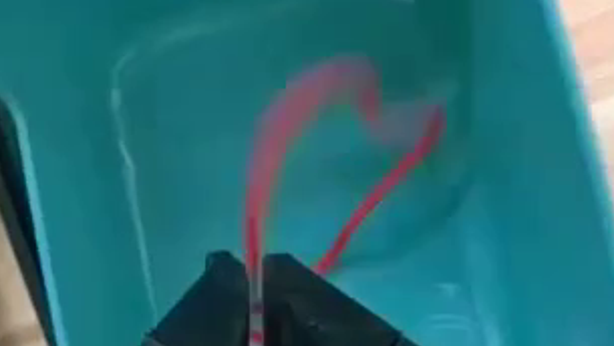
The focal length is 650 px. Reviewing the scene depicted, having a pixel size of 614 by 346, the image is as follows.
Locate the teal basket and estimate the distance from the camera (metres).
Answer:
[49, 161], 0.193 metres

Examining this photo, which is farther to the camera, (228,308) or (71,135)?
(71,135)

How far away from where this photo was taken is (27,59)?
0.183 meters

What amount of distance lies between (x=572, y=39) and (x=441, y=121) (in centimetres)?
4.6

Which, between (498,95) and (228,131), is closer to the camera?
(498,95)

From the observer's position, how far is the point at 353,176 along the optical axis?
22.2 centimetres

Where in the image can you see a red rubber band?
(321, 182)

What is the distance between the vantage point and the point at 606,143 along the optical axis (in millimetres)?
216

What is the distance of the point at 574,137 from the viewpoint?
143 millimetres

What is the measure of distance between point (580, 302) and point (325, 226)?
0.084 metres

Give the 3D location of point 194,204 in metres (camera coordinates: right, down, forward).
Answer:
(-0.040, 0.011, 0.228)

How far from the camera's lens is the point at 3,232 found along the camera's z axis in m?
0.239

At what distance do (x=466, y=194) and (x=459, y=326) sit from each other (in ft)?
0.139

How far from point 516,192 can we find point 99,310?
0.425ft

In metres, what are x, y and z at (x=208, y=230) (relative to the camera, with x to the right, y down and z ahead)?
(-0.035, 0.020, 0.227)

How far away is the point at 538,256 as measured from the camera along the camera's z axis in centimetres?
18.7

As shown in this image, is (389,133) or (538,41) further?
(389,133)

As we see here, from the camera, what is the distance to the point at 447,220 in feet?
0.719

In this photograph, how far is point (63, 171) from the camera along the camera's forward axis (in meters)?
0.198
